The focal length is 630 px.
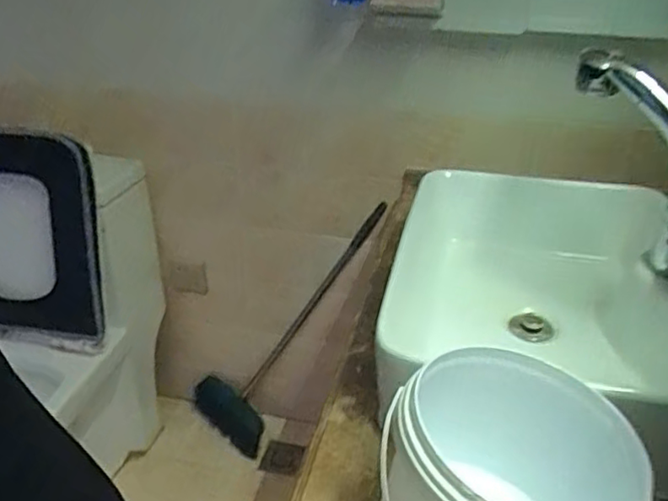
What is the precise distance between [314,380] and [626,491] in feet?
3.474

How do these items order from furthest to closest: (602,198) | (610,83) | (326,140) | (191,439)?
(191,439) → (326,140) → (602,198) → (610,83)

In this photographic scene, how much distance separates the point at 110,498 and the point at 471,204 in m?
0.825

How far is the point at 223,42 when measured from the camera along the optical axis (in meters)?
1.311

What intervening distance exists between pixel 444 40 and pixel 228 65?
1.567ft

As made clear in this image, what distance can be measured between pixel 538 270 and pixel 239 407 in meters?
0.839

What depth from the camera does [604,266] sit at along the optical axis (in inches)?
37.61

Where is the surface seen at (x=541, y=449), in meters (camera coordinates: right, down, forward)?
(0.195, 0.188, 0.594)

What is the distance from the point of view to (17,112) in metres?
1.352

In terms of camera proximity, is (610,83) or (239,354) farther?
(239,354)

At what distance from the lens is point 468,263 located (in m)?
1.109

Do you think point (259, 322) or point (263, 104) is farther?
point (259, 322)

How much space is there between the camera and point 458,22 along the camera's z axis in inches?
43.52

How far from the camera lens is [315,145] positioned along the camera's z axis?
1.266 metres

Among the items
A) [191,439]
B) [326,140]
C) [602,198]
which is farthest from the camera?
[191,439]

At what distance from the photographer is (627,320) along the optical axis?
0.820 metres

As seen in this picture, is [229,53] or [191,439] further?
[191,439]

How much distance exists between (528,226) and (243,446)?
35.20 inches

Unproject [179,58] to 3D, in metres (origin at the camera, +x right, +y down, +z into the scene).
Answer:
(-0.339, -0.421, 1.382)

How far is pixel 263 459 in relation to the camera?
149.1 cm

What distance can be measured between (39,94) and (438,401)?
1.142 meters

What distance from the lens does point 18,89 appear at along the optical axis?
1351mm

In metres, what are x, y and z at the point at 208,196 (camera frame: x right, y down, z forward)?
(-0.279, -0.119, 1.403)
